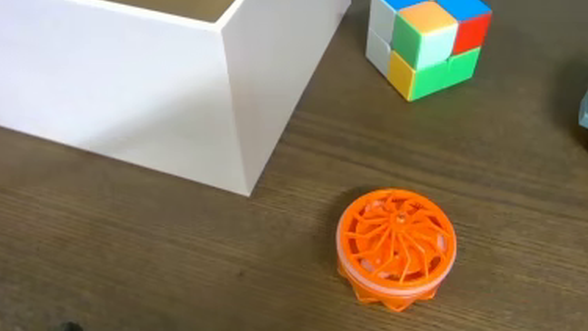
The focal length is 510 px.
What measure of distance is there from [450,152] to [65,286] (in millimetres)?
204

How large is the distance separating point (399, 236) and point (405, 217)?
1.2 cm

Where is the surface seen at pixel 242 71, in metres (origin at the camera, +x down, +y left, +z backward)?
(-0.038, 0.021, -0.210)

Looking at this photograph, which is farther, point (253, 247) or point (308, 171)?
point (308, 171)

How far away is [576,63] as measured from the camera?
1.068 ft

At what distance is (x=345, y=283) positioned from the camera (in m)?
0.232

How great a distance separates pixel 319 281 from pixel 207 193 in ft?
0.248

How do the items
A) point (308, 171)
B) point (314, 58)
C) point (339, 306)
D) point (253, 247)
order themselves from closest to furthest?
point (339, 306), point (253, 247), point (308, 171), point (314, 58)

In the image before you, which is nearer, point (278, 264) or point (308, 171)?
point (278, 264)

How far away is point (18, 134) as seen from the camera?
0.296m

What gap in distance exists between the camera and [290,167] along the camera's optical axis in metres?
0.276

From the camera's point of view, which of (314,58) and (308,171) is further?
(314,58)

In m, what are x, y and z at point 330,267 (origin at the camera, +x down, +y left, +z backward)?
(0.048, -0.017, -0.237)

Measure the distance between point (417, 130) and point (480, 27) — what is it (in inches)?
2.70

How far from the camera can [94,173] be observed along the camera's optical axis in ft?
0.909

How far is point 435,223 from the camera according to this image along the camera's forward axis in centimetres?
22.4

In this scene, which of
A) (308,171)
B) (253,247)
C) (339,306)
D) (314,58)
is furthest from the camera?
(314,58)

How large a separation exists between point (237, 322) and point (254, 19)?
0.128m

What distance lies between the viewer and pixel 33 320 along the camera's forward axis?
22.6cm

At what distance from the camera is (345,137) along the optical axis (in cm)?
28.9

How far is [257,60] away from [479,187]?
133mm

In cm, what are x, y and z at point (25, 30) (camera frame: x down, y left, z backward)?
(-5.6, 11.1, -22.0)

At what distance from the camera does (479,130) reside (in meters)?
0.289
